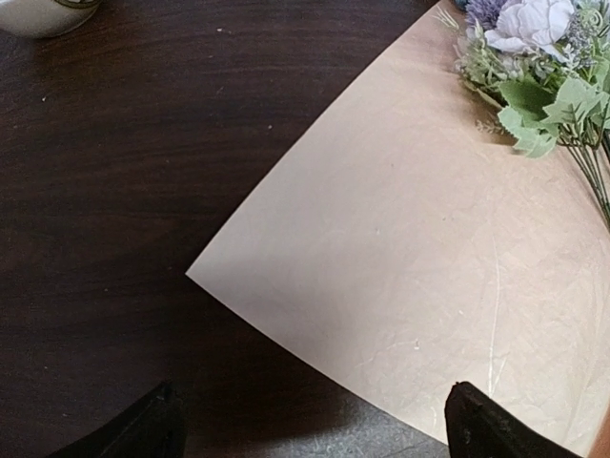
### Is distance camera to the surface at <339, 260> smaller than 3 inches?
no

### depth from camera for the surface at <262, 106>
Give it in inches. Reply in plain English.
The camera is 7 inches from the surface at <262, 106>.

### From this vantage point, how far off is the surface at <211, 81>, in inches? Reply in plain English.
The depth is 7 inches.

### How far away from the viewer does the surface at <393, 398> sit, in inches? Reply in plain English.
Around 6 inches.

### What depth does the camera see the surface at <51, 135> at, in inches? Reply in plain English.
The camera is 6 inches from the surface at <51, 135>.

